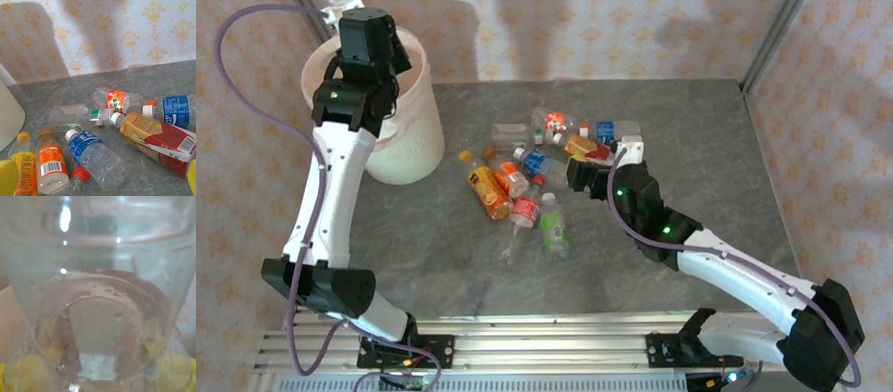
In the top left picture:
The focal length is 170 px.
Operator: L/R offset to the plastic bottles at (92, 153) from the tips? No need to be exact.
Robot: 18mm to the left
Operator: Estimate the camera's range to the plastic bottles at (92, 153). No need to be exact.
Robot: 310mm
